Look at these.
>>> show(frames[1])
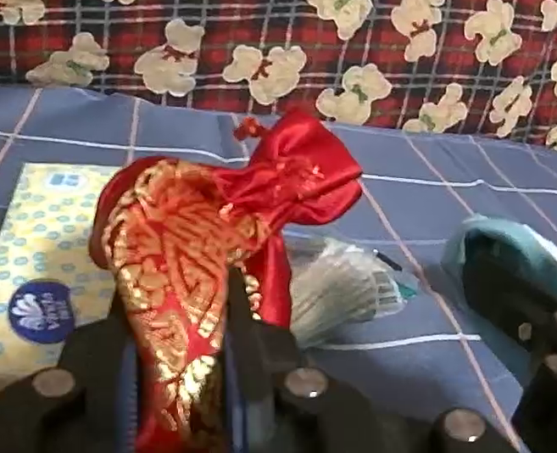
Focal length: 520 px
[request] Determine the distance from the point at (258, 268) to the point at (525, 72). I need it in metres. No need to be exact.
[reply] 0.52
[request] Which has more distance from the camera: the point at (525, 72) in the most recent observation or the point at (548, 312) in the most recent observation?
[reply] point at (525, 72) in the most recent observation
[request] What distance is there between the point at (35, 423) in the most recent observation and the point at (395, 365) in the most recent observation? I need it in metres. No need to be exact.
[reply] 0.20
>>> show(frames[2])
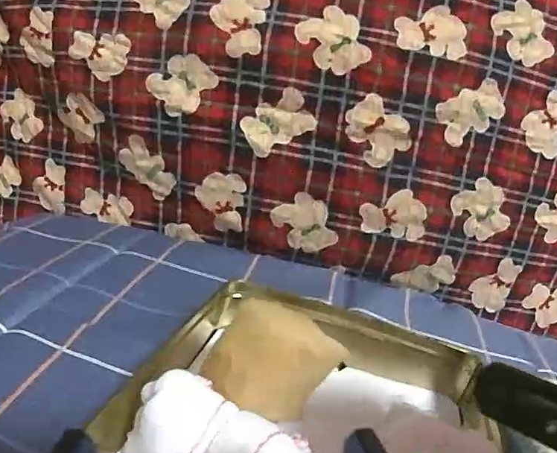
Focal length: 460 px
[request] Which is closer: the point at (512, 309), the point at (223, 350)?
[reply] point at (223, 350)
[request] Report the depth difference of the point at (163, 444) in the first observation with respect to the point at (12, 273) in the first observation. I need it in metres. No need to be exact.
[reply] -0.07
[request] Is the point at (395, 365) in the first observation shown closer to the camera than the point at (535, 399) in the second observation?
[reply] No.
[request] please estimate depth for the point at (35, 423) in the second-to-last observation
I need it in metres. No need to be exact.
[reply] 0.06
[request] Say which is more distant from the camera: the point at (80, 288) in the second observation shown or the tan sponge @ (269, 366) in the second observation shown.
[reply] point at (80, 288) in the second observation shown
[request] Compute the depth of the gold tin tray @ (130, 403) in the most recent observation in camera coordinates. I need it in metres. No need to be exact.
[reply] 0.19
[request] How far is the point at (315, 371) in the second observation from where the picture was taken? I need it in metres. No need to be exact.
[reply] 0.23
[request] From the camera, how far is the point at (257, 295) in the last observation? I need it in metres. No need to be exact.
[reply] 0.33
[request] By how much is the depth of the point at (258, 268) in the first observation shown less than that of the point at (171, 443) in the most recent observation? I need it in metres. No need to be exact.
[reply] 0.05
